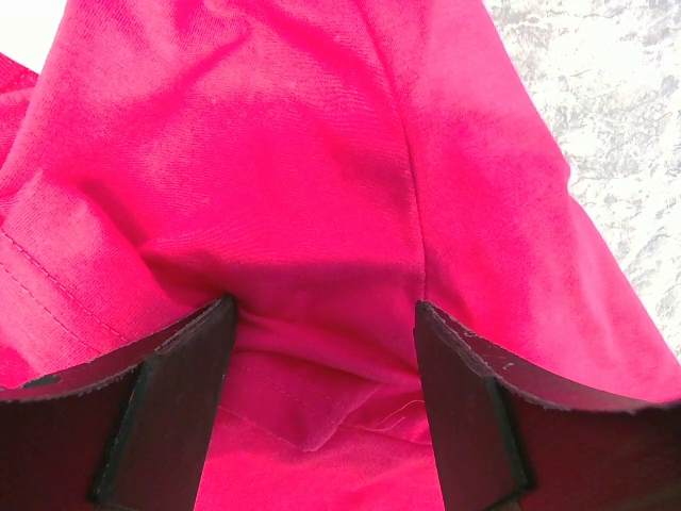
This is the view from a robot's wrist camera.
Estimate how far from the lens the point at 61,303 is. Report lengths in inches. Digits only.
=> 5.0
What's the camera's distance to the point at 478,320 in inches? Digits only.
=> 6.4
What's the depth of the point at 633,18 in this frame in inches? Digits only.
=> 7.3
